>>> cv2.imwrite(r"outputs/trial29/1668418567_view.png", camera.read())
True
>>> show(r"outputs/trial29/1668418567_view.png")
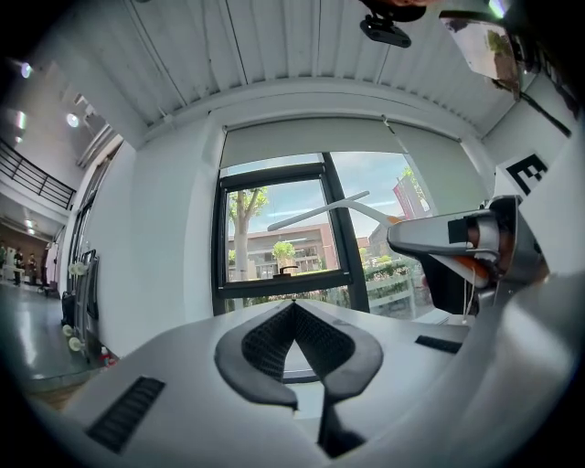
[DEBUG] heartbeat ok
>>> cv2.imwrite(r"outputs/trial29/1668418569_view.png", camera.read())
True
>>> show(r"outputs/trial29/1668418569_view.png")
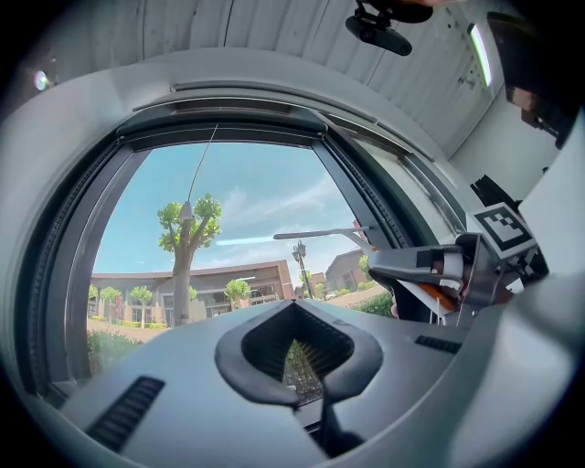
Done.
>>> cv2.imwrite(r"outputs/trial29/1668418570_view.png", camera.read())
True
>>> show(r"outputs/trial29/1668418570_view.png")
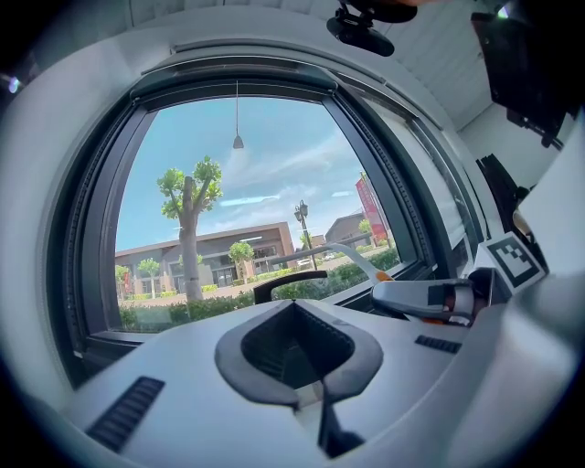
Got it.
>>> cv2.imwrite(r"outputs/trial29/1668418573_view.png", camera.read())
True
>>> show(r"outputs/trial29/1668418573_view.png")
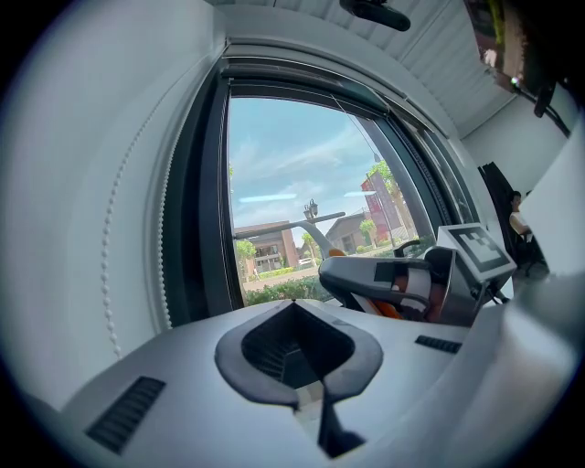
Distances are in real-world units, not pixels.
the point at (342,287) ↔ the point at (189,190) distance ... 0.23 meters
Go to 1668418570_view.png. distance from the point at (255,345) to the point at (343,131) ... 0.62 meters
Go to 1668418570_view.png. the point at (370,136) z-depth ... 0.35 meters
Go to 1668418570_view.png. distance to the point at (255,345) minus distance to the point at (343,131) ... -0.37 meters
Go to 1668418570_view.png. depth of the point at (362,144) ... 0.38 meters
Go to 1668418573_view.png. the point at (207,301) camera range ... 0.14 meters
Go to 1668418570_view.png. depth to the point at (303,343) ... 0.09 meters
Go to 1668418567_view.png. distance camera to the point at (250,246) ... 0.98 meters
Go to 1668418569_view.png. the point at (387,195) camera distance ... 0.30 meters
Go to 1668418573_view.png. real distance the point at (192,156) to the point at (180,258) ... 0.16 meters
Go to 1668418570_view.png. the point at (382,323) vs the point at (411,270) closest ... The point at (382,323)
